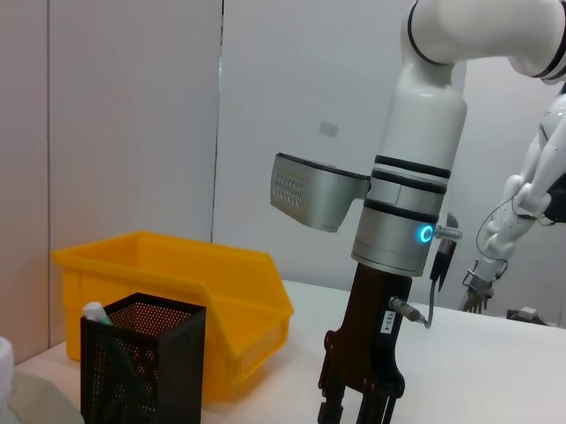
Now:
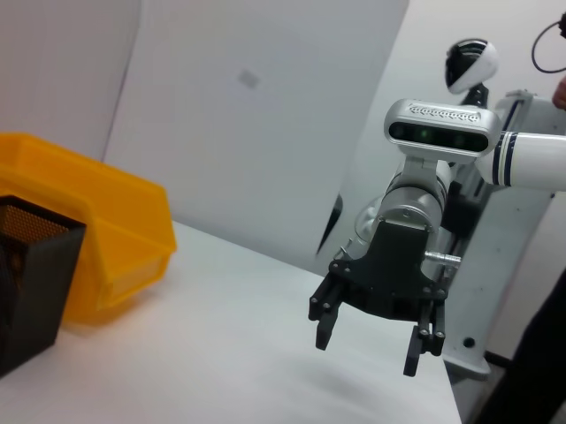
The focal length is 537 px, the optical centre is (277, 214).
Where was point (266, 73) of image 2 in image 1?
[344, 120]
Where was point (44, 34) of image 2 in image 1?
[140, 141]
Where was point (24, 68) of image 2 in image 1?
[128, 175]
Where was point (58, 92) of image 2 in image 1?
[161, 187]
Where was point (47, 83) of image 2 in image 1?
[150, 182]
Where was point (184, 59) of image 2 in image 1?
[265, 128]
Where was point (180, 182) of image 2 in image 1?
[286, 242]
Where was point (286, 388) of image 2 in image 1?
out of view
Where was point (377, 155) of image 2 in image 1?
[481, 167]
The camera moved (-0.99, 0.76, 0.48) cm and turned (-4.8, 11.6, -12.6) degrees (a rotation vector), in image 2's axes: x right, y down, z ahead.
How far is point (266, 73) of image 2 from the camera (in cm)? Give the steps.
Match in image 1: (344, 120)
Lens distortion: small
With the camera's turn undone = (344, 120) rotated by (4.8, -11.6, 12.6) degrees = (260, 79)
Shift in x = 260 - 266 = -6 px, too small to triangulate
Estimated depth ~ 86.3 cm
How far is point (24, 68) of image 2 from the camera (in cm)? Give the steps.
Match in image 1: (128, 175)
Lens distortion: small
With the camera's turn undone = (128, 175) rotated by (4.8, -11.6, 12.6) degrees = (19, 77)
Shift in y = 77 - 68 = 9 px, too small to triangulate
Estimated depth ~ 63.4 cm
